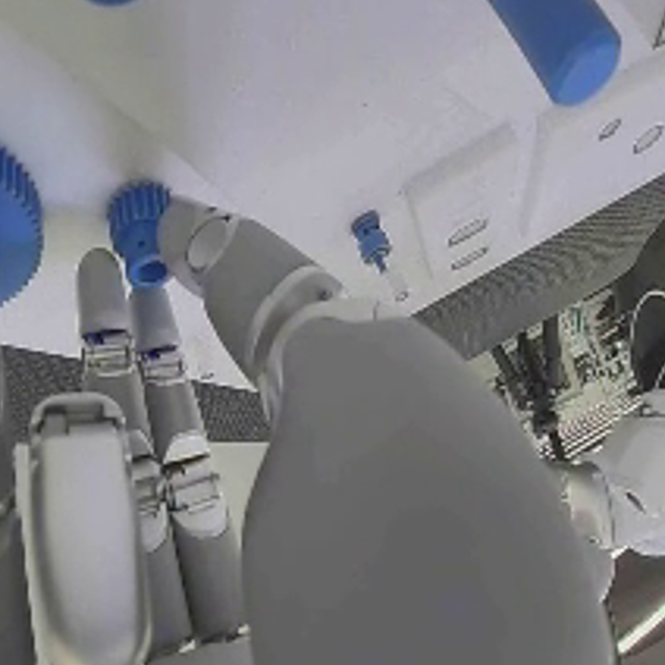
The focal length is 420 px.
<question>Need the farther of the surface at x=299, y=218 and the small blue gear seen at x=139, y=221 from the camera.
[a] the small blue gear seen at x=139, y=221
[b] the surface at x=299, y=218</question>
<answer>[b] the surface at x=299, y=218</answer>
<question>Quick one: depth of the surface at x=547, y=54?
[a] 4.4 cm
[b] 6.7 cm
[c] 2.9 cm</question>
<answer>[b] 6.7 cm</answer>
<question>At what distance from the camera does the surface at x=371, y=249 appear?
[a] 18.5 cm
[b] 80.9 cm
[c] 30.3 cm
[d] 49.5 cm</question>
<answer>[a] 18.5 cm</answer>
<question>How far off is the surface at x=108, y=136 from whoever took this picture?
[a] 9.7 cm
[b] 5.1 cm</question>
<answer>[a] 9.7 cm</answer>
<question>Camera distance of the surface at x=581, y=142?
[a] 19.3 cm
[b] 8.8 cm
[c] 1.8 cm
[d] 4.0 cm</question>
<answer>[a] 19.3 cm</answer>
